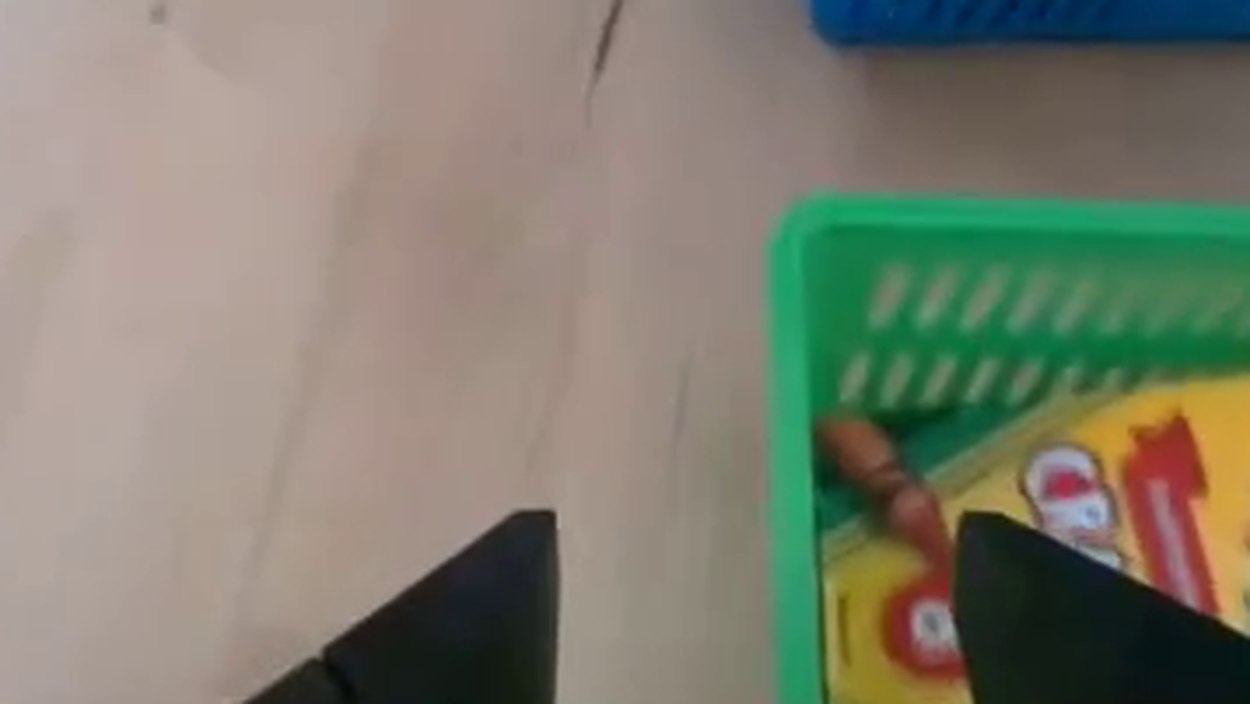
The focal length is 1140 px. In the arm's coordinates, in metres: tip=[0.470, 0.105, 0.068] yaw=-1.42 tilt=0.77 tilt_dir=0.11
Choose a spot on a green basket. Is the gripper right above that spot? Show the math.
Green basket: pixel (1129, 288)
Going straight down, the gripper lands at: (712, 682)
Error right in the picture ≈ 0.053 m
Error up in the picture ≈ 0.045 m
Picture right, in the arm's axes = (cos(yaw), sin(yaw)) = (cos(-1.42), sin(-1.42)) = (0.150, -0.989)
Picture up, in the arm's axes = (-sin(yaw), cos(yaw)) = (0.989, 0.150)
Move = error right · picture right + error up · picture up = 0.053 · (0.150, -0.989) + 0.045 · (0.989, 0.150) = (0.052, -0.046) m
New position = tip + move = (0.470, 0.105) + (0.052, -0.046) = (0.522, 0.059) m
Distance to move = √(0.052² + (-0.046)²) = 0.069 m
Lined up (within 0.02 m)? 0.069 ≥ 0.02, so no
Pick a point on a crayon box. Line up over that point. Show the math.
Crayon box: pixel (1230, 569)
Going straight down, the gripper lands at: (712, 682)
Error right in the picture ≈ 0.071 m
Error up in the picture ≈ 0.012 m
Picture right, in the arm's axes = (cos(yaw), sin(yaw)) = (cos(-1.42), sin(-1.42)) = (0.150, -0.989)
Picture up, in the arm's axes = (-sin(yaw), cos(yaw)) = (0.989, 0.150)
Move = error right · picture right + error up · picture up = 0.071 · (0.150, -0.989) + 0.012 · (0.989, 0.150) = (0.023, -0.068) m
New position = tip + move = (0.470, 0.105) + (0.023, -0.068) = (0.493, 0.037) m
Distance to move = √(0.023² + (-0.068)²) = 0.072 m
Already lined up (within 0.02 m)? 0.072 ≥ 0.02, so no
